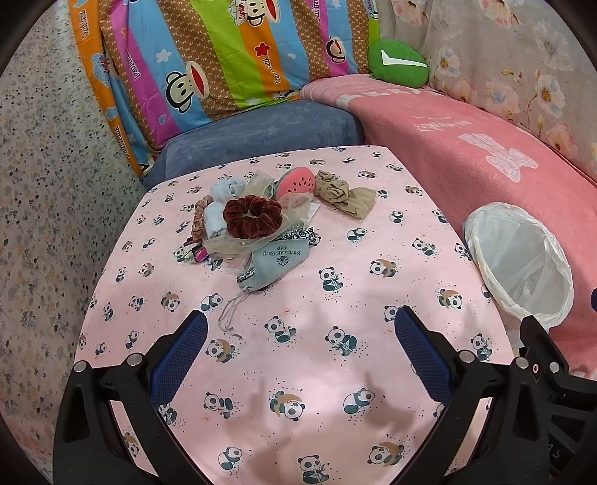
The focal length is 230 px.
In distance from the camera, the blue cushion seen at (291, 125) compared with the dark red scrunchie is farther.
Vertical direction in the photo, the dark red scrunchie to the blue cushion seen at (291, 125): up.
